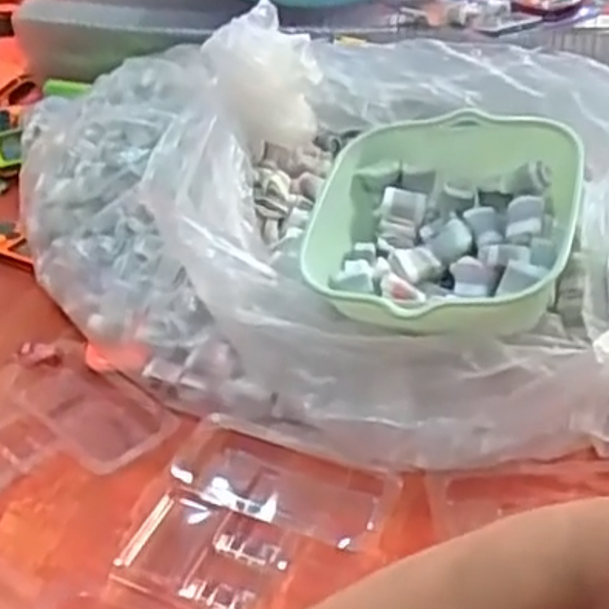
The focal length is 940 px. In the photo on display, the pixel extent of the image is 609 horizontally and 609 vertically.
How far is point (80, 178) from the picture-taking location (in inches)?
28.76

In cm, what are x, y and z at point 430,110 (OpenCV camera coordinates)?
(10.0, -15.4, 73.5)

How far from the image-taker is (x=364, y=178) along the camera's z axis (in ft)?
2.095

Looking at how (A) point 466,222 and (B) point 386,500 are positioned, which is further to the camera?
(A) point 466,222

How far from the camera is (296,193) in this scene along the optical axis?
0.694 metres

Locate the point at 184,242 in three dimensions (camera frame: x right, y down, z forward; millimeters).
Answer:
(-73, -37, 565)

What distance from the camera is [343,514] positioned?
53.6 centimetres

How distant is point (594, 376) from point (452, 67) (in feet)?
0.966

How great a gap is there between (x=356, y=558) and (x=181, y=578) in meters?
0.092

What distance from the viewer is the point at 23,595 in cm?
48.9

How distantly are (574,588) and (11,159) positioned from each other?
0.707 meters

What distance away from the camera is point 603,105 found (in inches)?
27.01

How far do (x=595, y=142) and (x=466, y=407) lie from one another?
27.4 cm

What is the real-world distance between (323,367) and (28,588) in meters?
0.199

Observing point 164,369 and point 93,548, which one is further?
point 164,369

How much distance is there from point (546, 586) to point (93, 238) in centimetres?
46.1

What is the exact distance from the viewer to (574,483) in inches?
21.53

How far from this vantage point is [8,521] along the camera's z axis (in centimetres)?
54.1

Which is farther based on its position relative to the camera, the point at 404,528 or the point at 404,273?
the point at 404,273

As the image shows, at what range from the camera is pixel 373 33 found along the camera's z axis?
89.0 centimetres

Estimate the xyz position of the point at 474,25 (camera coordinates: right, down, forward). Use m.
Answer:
(0.147, -0.243, 0.804)

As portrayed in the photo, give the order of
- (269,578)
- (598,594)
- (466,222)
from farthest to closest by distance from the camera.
(466,222) > (269,578) > (598,594)

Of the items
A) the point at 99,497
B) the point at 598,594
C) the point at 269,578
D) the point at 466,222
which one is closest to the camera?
the point at 598,594
